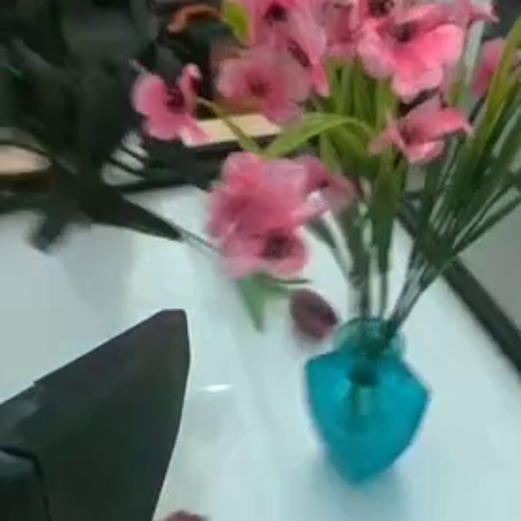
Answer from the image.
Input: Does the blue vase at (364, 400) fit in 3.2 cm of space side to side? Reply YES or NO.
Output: NO
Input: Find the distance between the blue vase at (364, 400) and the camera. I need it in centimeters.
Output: 41
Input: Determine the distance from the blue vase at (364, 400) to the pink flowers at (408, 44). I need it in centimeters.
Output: 26
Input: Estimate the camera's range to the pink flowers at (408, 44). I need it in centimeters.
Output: 22
